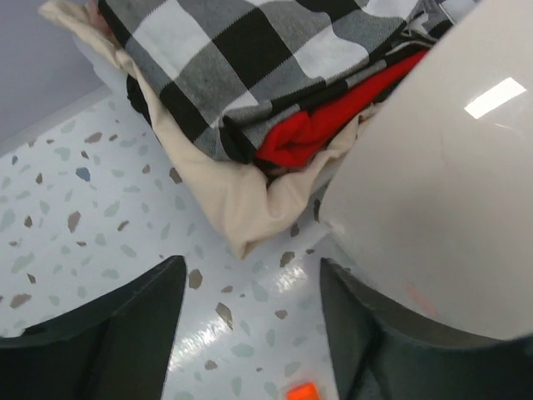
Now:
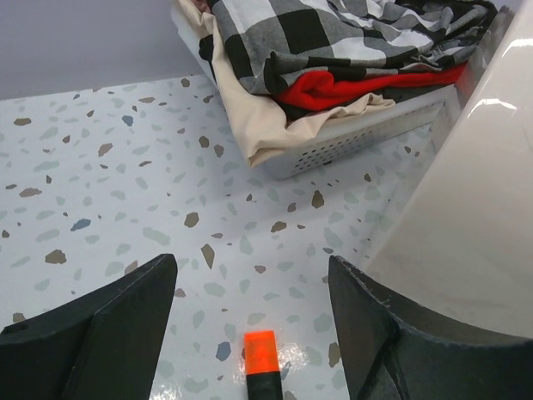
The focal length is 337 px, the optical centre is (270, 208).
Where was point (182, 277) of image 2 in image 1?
[207, 346]
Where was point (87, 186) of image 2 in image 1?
[74, 273]
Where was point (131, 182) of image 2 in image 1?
[118, 254]
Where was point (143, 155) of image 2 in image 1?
[116, 215]
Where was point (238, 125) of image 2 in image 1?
[213, 218]
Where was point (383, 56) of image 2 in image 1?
[365, 53]
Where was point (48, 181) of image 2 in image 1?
[32, 281]
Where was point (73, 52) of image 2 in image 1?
out of view
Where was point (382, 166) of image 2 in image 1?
hidden
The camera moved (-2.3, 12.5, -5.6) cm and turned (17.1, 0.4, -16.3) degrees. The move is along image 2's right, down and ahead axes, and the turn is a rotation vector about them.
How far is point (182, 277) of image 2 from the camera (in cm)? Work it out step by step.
In image 1: (207, 346)
Lens distortion: small
With the camera's turn undone = (207, 346) rotated by (-17.1, -0.4, 16.3) degrees = (134, 453)
Disparity in y = 453 - 277 = 176 px
Pixels from centre = 453 - 208 = 245 px
Depth = (focal length · move down - pixels from centre · move ahead) / disparity = (337 · 12.5 - 245 · (-5.6)) / 176 = (4212.5 - (-1372)) / 176 = 5584.5 / 176 = 31.7 cm
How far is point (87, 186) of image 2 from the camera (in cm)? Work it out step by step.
In image 1: (74, 273)
Lens distortion: small
With the camera's turn undone = (74, 273) rotated by (-17.1, -0.4, 16.3) degrees = (28, 319)
Disparity in y = 319 - 186 = 133 px
Pixels from centre = 319 - 208 = 111 px
Depth = (focal length · move down - pixels from centre · move ahead) / disparity = (337 · 12.5 - 111 · (-5.6)) / 133 = (4212.5 - (-621.6)) / 133 = 4834.1 / 133 = 36.3 cm
